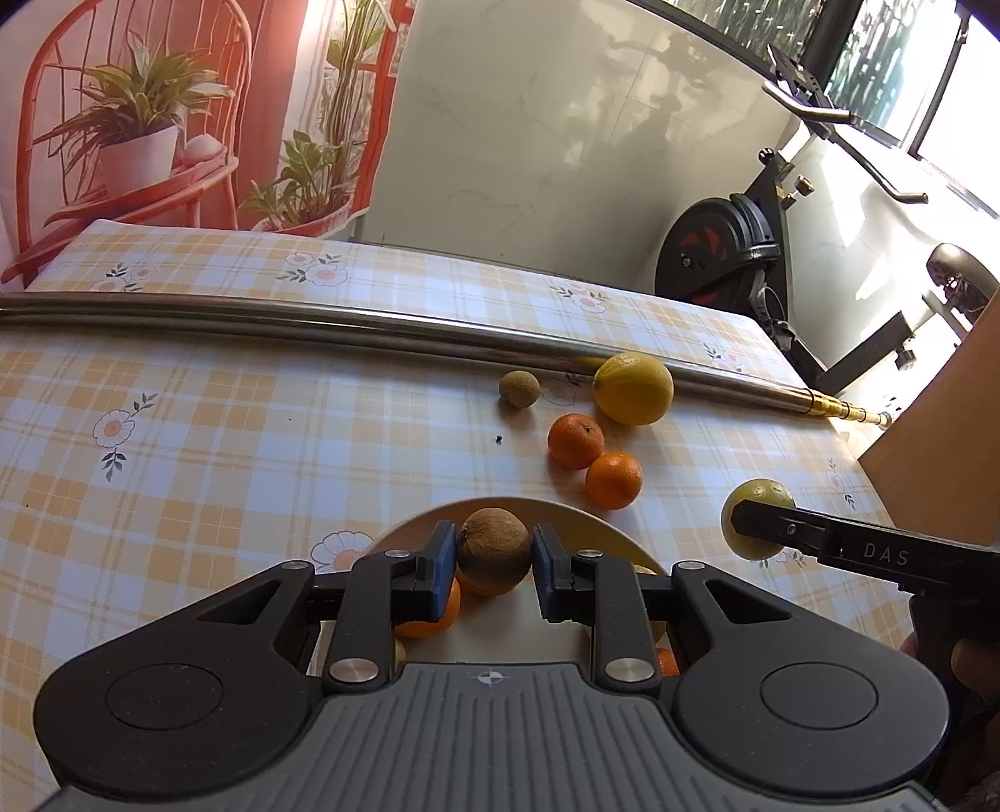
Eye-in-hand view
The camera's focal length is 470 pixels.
Which way the big yellow lemon at column 632, row 388 moves to reach the long steel pole at column 312, row 318, left or right in the image: left.
the round brown fruit at column 493, row 547 is the destination; in depth from the camera, the small brown fruit at column 518, row 388 goes closer
If the pale plate at column 594, row 531 were picked up and set down at the long steel pole at column 312, row 318, it would have traveled across the image to the left.
Horizontal move in the image needed to bring the exercise bike at column 738, row 256 to the round brown fruit at column 493, row 547: left.
Moving the small brown fruit at column 518, row 388 over to the long steel pole at column 312, row 318 requires a horizontal shift in the frame to the left.
